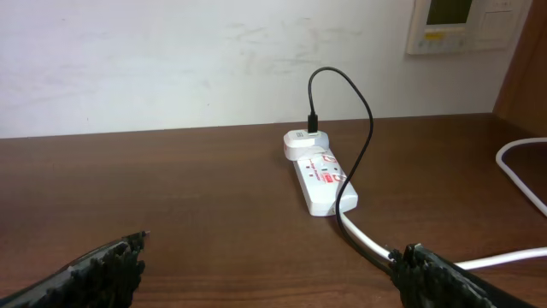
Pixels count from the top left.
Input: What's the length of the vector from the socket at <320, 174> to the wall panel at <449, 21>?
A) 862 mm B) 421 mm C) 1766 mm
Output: B
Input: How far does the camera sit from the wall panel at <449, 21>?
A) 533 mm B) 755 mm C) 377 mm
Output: A
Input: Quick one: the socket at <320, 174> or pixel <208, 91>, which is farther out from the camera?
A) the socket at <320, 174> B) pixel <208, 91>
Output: B
